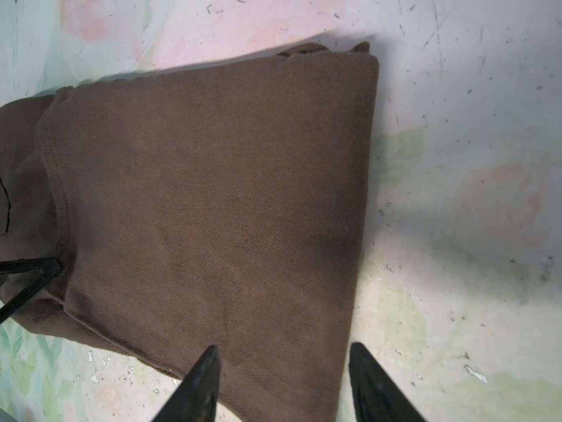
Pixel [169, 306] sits 0.189 m from the camera.
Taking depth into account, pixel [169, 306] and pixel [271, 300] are 0.091 m apart.
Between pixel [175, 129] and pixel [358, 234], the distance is 0.156 m.
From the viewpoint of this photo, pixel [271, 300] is 0.157 m away.
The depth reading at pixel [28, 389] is 0.349 m.
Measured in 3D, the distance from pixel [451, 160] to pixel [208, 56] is 0.193 m.
